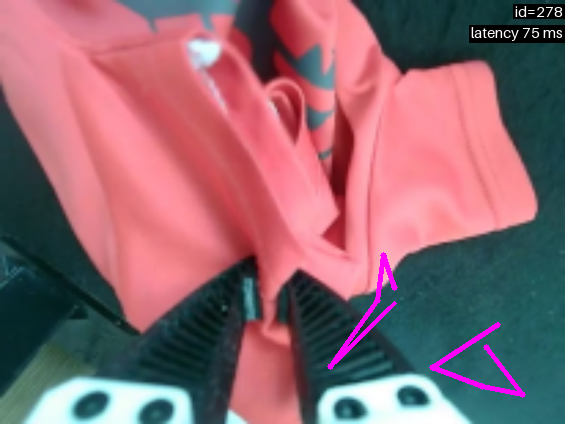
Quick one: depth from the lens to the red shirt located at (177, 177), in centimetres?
13.1
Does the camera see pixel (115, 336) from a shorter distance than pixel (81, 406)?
no
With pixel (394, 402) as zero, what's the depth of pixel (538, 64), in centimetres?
10.3
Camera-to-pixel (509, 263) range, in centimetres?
21.3
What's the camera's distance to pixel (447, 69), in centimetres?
16.8
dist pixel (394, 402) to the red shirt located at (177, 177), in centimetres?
9.3
